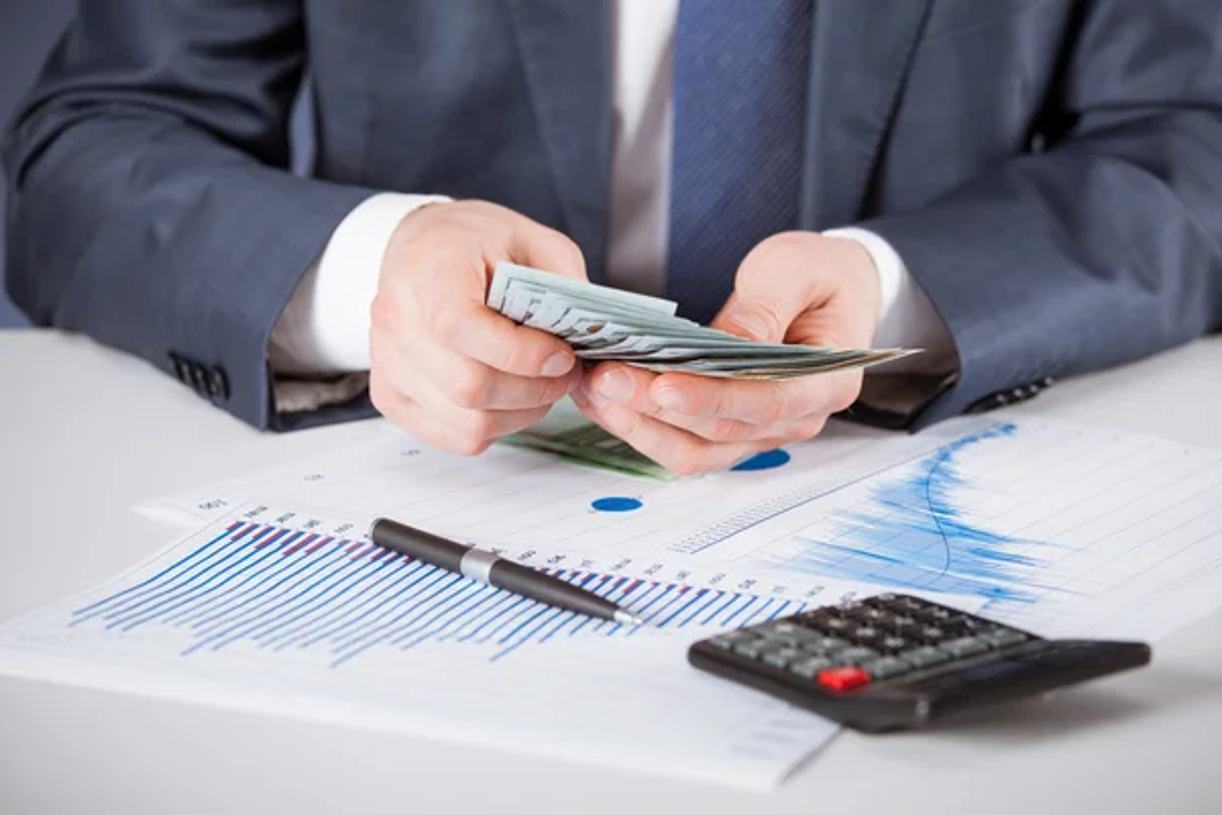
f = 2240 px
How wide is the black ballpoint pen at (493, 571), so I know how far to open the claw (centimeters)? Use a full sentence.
To grasp the black ballpoint pen at (493, 571), the gripper must open about 1.0 cm.
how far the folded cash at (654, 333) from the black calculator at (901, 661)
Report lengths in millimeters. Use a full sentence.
The distance separating the folded cash at (654, 333) and the black calculator at (901, 661) is roughly 165 mm.
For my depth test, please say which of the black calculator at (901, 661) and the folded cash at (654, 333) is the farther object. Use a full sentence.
Between the black calculator at (901, 661) and the folded cash at (654, 333), the more distant from the lens is the folded cash.
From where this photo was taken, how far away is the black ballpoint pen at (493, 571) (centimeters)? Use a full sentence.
The black ballpoint pen at (493, 571) sits 76.8 cm from the camera.
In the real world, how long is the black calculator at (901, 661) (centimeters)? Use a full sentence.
In the real world, the longest dimension of the black calculator at (901, 661) is about 13.8 cm.
